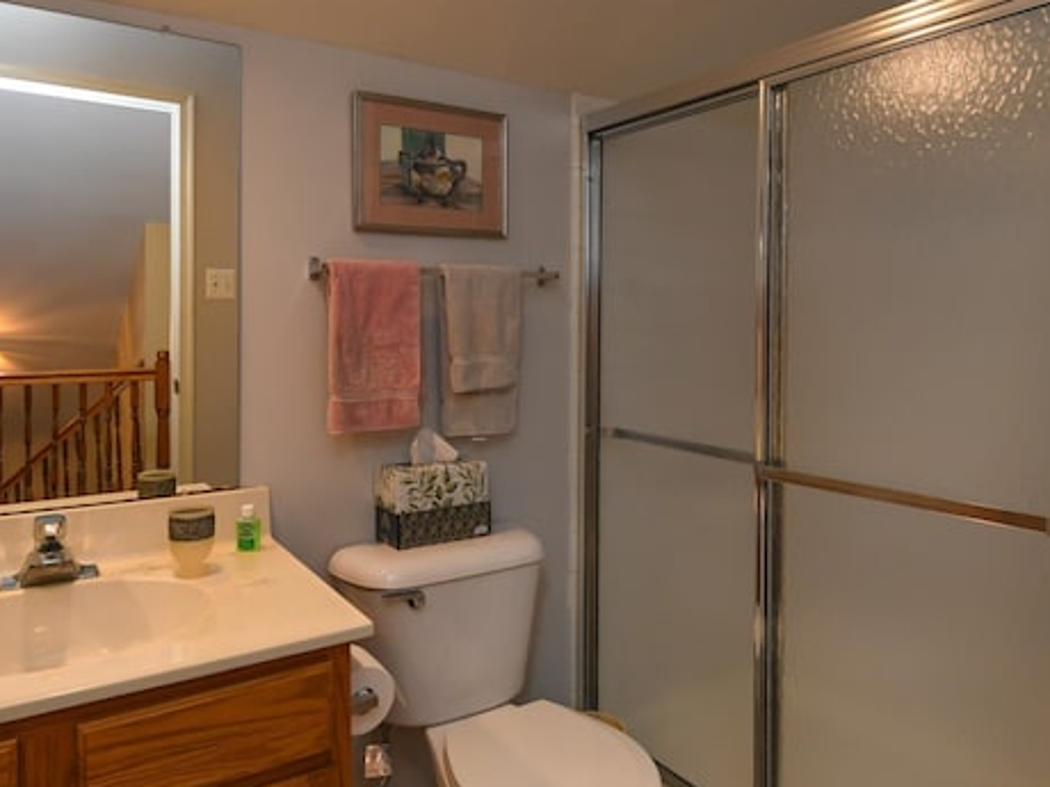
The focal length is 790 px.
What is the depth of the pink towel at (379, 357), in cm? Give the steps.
Edges: (373, 260), (372, 434)
True size ≈ 37.9 cm
Size in pixels = √((373 − 372)² + (434 − 260)²) = 174 px
Depth = focal length × true size / size in pixels = 790 × 37.9 / 174 = 172.1 cm
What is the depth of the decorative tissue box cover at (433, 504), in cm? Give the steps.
Edges: (374, 504), (491, 504)
True size ≈ 26.4 cm
Size in pixels = 491 − 374 = 117 px
Depth = focal length × true size / size in pixels = 790 × 26.4 / 117 = 178.3 cm
